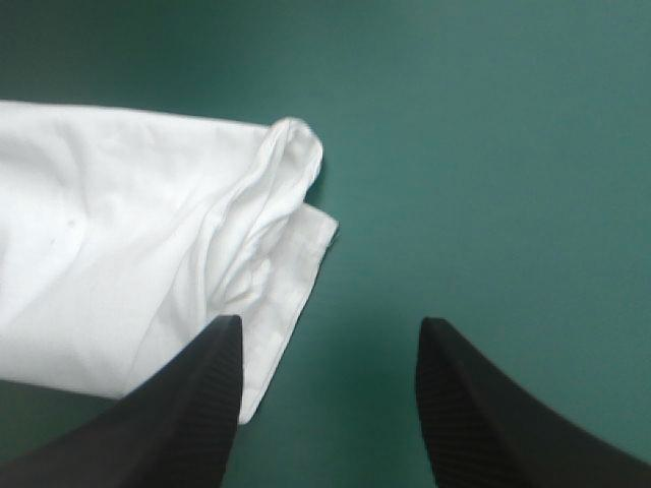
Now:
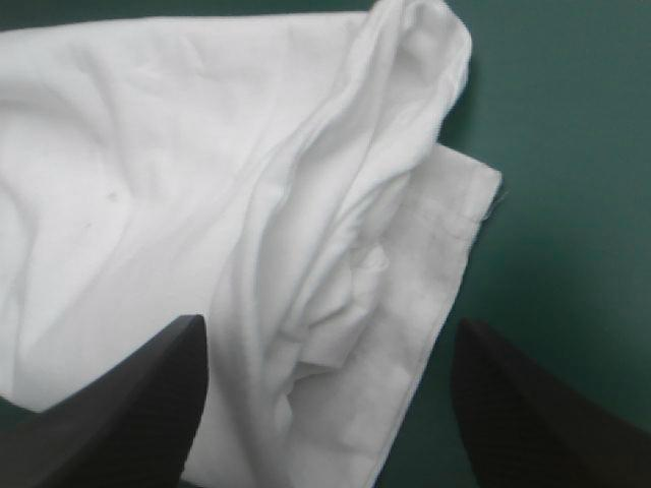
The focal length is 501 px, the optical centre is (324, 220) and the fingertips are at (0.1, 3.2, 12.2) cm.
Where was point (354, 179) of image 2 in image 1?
[257, 217]
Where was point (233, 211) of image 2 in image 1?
[180, 232]
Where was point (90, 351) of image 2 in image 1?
[65, 322]
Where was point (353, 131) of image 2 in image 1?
[259, 191]
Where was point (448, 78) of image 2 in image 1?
[309, 169]
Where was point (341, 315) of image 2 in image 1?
[243, 297]
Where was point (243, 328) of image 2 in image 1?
[194, 299]
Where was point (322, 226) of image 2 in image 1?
[238, 242]
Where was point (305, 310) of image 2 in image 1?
[224, 292]
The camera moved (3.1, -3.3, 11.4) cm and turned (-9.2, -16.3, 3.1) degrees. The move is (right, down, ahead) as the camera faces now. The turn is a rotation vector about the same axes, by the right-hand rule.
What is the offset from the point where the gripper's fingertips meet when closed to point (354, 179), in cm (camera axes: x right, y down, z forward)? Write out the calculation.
Match in image 1: (257, 217)
Lens distortion: small
Corrected for the turn = (257, 217) rotated by (9.2, 16.3, -3.1) degrees = (399, 135)
Shift in x = 399 - 354 = 45 px
Pixels from centre = 399 - 324 = 75 px
Depth = (focal length * move right - pixels from centre * move ahead) / shift = (501 * 3.1 - 75 * 11.4) / 45 = (1553.1 - 855) / 45 = 698.1 / 45 = 15.5 cm
Right of the camera = (x - centre x) * depth / focal length = (354 - 324) * 15.5 / 501 = 0.9 cm
Down from the camera = (y - centre y) * depth / focal length = (179 - 220) * 15.5 / 501 = -1.3 cm
From the fingertips = (right, down, depth) - fingertips = (0.9, -1.3, 15.5) - (0.1, 3.2, 12.2) = (0.8, -4.5, 3.3) cm
Between the fingers? no
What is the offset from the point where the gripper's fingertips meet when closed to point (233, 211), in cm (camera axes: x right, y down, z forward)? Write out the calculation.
Match in image 1: (180, 232)
Lens distortion: small
Corrected for the turn = (180, 232) rotated by (9.2, 16.3, -3.1) degrees = (325, 155)
Shift in x = 325 - 233 = 92 px
Pixels from centre = 325 - 324 = 1 px
Depth = (focal length * move right - pixels from centre * move ahead) / shift = (501 * 3.1 - 1 * 11.4) / 92 = (1553.1 - 11.4) / 92 = 1541.7 / 92 = 16.8 cm
Right of the camera = (x - centre x) * depth / focal length = (233 - 324) * 16.8 / 501 = -3.1 cm
Down from the camera = (y - centre y) * depth / focal length = (211 - 220) * 16.8 / 501 = -0.3 cm
From the fingertips = (right, down, depth) - fingertips = (-3.1, -0.3, 16.8) - (0.1, 3.2, 12.2) = (-3.2, -3.5, 4.6) cm
Between the fingers? no
